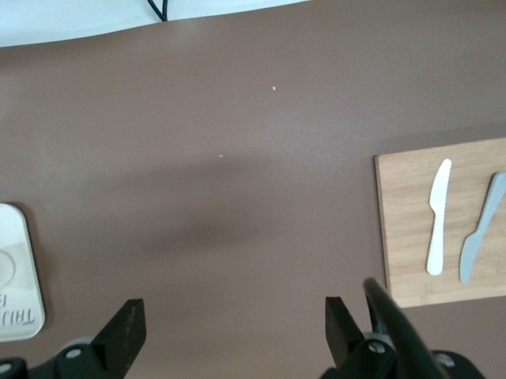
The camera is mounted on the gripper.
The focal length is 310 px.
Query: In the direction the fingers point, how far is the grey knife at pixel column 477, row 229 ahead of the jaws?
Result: Looks like 278 mm.
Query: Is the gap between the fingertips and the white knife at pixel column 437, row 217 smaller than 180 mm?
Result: No
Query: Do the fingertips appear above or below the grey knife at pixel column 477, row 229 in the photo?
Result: The fingertips appear below the grey knife at pixel column 477, row 229 in the photo.
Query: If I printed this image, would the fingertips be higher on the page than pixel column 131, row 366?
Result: Yes.
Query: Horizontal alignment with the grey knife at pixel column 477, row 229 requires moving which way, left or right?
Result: It's right for the grey knife at pixel column 477, row 229.
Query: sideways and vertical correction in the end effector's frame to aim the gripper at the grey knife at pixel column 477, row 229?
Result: You'd move 342 mm to the right and 30 mm down.
